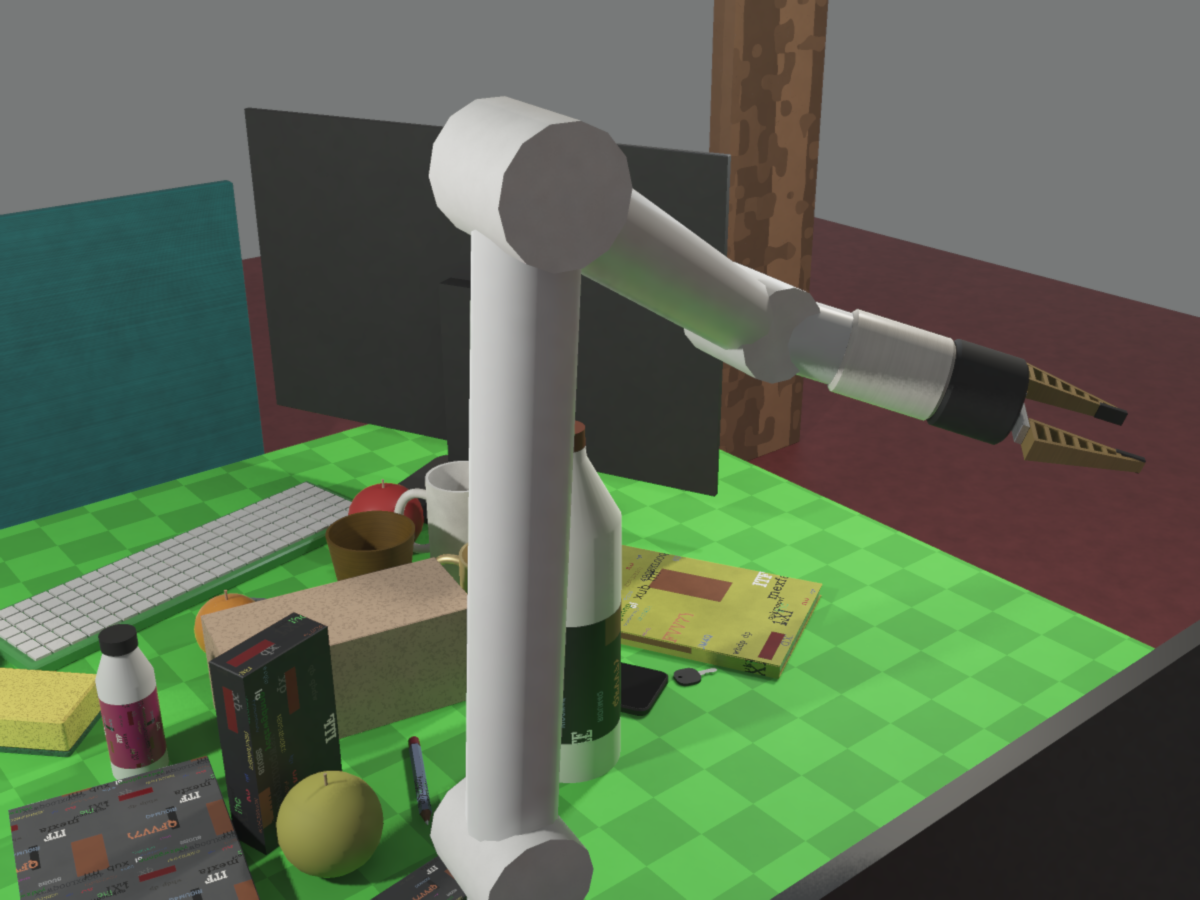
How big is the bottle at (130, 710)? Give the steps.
True span ≈ 13.2 cm
Edge pixels: (115, 625), (142, 772)
Apparent span = √((142 - 115)² + (772 - 625)²) = 149 px
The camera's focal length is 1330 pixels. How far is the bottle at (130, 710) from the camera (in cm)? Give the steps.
Depth = focal length · true span / apparent span = 1330 · 13.2 / 149 = 117.8 cm
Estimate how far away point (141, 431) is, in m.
3.28
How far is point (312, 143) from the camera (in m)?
1.53
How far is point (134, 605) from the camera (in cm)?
136.4
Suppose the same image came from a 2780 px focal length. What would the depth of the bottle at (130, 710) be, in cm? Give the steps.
Depth = focal length · true span / apparent span = 2780 · 13.2 / 149 = 246.3 cm
